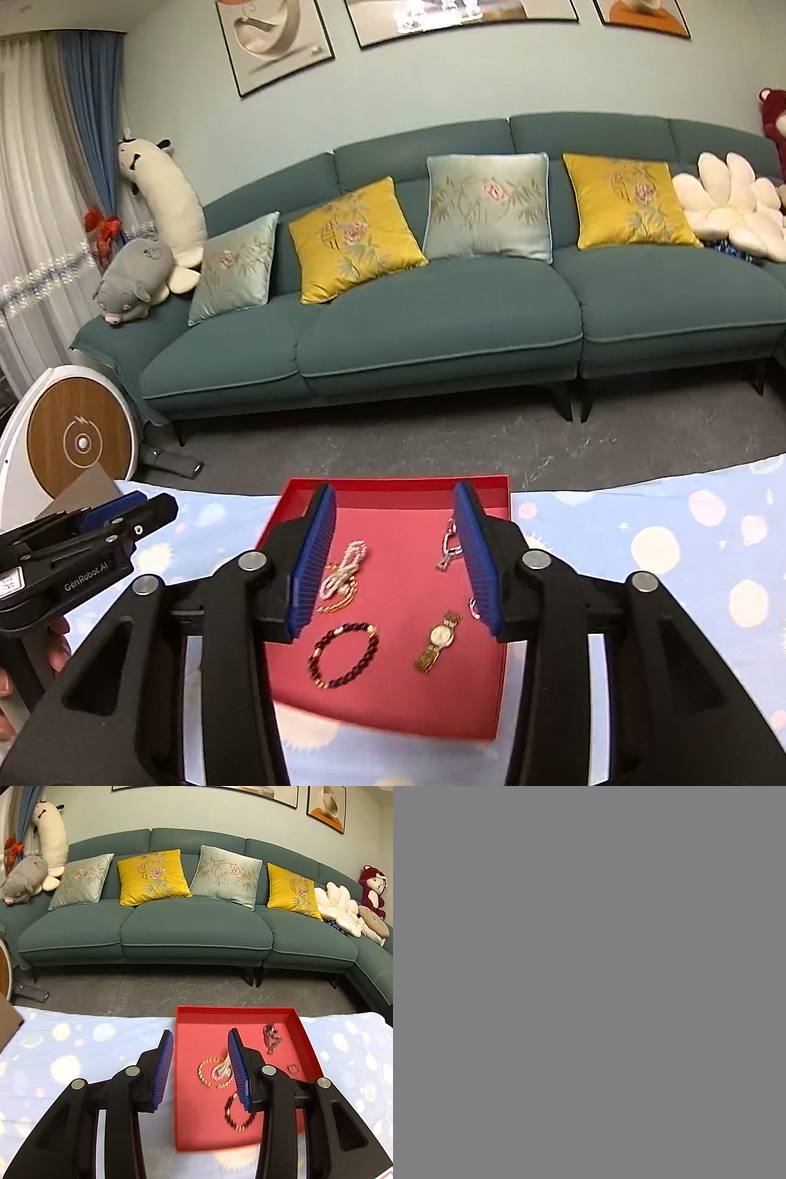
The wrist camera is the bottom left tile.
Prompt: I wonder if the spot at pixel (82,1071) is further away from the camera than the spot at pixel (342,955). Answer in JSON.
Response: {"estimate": false}

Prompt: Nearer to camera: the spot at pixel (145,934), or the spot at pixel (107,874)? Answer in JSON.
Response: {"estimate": "spot at pixel (145,934)"}

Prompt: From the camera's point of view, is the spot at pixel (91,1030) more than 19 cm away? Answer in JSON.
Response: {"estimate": true}

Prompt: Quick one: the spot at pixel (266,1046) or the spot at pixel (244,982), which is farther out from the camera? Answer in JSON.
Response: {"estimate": "spot at pixel (244,982)"}

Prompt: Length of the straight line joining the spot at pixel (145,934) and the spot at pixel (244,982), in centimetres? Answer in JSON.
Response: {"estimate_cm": 63.7}

